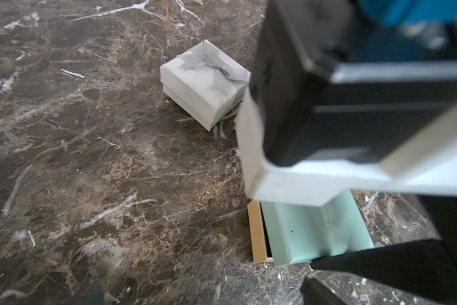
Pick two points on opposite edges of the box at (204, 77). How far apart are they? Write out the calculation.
True size ~ 7.3 cm
Edges: (180, 106), (225, 54)
Size in the image = sqrt((225 - 180)**2 + (106 - 54)**2) = 69 px
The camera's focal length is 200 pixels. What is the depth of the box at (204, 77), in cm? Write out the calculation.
Depth = focal length * true size / size in the image = 200 * 7.3 / 69 = 21.2 cm
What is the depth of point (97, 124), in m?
0.198
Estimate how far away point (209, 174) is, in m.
0.198
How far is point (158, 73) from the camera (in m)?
0.244
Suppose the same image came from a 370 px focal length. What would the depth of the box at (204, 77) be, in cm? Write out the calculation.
Depth = focal length * true size / size in the image = 370 * 7.3 / 69 = 39.1 cm
